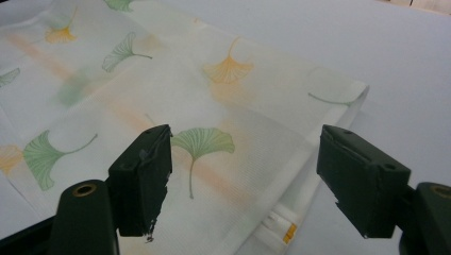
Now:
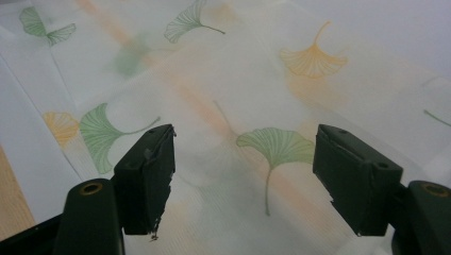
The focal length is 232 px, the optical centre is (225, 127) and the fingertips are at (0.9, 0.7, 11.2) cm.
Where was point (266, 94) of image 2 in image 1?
[190, 101]
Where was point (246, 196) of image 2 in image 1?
[174, 185]
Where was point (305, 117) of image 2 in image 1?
[224, 115]
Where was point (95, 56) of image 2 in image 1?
[39, 93]
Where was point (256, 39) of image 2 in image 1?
[181, 59]
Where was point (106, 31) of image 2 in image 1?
[50, 70]
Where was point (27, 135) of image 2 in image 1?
out of view
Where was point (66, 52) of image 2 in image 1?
[11, 93]
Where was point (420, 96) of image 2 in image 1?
[306, 83]
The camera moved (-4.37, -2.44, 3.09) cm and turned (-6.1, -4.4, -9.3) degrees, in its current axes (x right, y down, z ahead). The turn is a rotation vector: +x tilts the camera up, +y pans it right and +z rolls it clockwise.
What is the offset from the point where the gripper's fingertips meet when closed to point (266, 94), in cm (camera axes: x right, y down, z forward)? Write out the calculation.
In image 1: (190, 101)
Lens distortion: small
Without the rotation = (190, 101) rotated by (6.1, 4.4, 9.3) degrees = (214, 72)
Shift in x = 214 - 266 = -52 px
Pixels from centre = 214 - 225 = -11 px
Depth = (focal length * move right - pixels from centre * move ahead) / shift = (232 * (-4.37) - (-11) * 3.09) / (-52) = (-1013.84 - (-33.99)) / (-52) = -979.85 / (-52) = 18.8 cm
Right of the camera = (x - centre x) * depth / focal length = (266 - 225) * 18.8 / 232 = 3.3 cm
Down from the camera = (y - centre y) * depth / focal length = (94 - 127) * 18.8 / 232 = -2.7 cm
From the fingertips = (right, down, depth) - fingertips = (3.3, -2.7, 18.8) - (0.9, 0.7, 11.2) = (2.4, -3.4, 7.6) cm
Would closing now pinch that exact spot? no
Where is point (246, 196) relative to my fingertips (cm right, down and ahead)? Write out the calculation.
In image 1: (174, 185)
Lens distortion: small
Without the rotation = (174, 185) rotated by (6.1, 4.4, 9.3) degrees = (187, 152)
Shift in x = 187 - 246 = -59 px
Pixels from centre = 187 - 225 = -38 px
Depth = (focal length * move right - pixels from centre * move ahead) / shift = (232 * (-4.37) - (-38) * 3.09) / (-59) = (-1013.84 - (-117.42)) / (-59) = -896.42 / (-59) = 15.2 cm
Right of the camera = (x - centre x) * depth / focal length = (246 - 225) * 15.2 / 232 = 1.4 cm
Down from the camera = (y - centre y) * depth / focal length = (196 - 127) * 15.2 / 232 = 4.5 cm
From the fingertips = (right, down, depth) - fingertips = (1.4, 4.5, 15.2) - (0.9, 0.7, 11.2) = (0.5, 3.8, 4.0) cm
Would closing now pinch that exact spot? no
